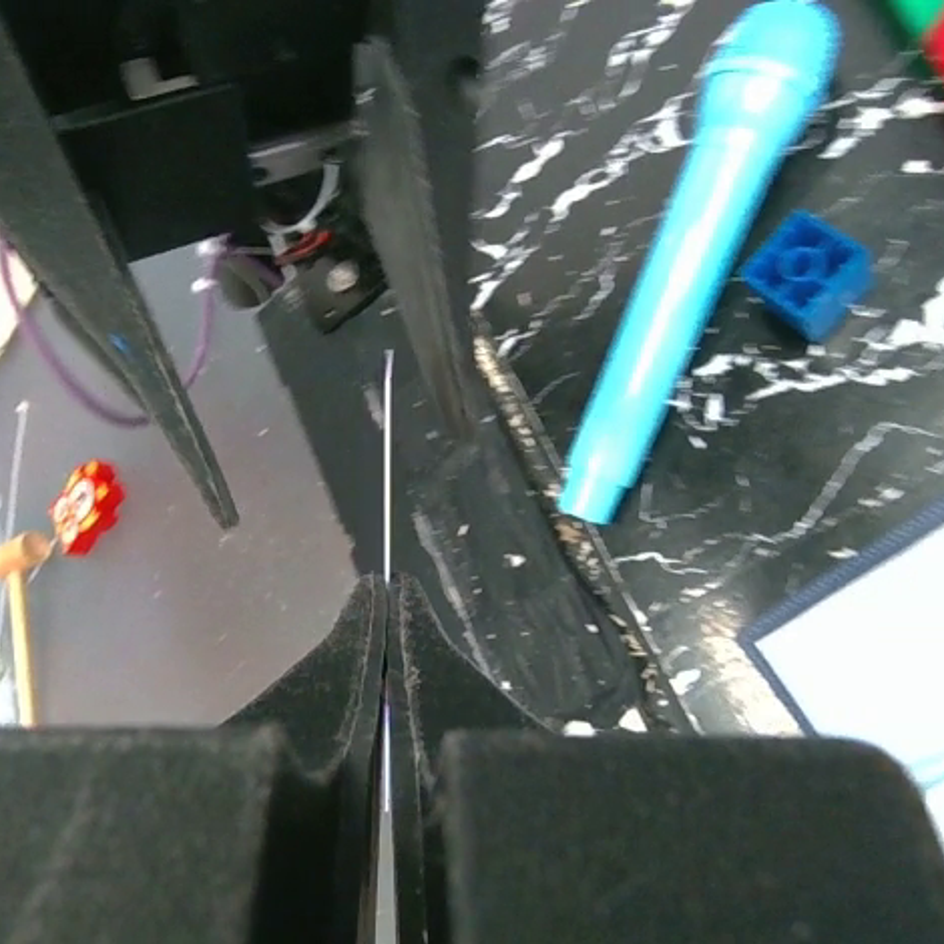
1. Which side of the credit card located at (384, 473), right or left in the image, would need padding to protect it from a sideways knock against the cyan toy microphone?
right
2. To drag a selection box from the center of the cyan toy microphone to the center of the credit card located at (384, 473) in top-origin pixel coordinates, would the y displacement be negative or positive?
positive
3. Pulled directly away from the camera, would the credit card located at (384, 473) lead the way ahead of the small blue brick located at (808, 272)?
yes
4. If the items were numbered upward starting from the bottom of the picture, which of the credit card located at (384, 473) or the cyan toy microphone gets the smaller number?
the credit card
5. If the two objects were actually the same size, which would look bigger in the image, the small blue brick located at (808, 272) or the credit card located at (384, 473)?
the small blue brick
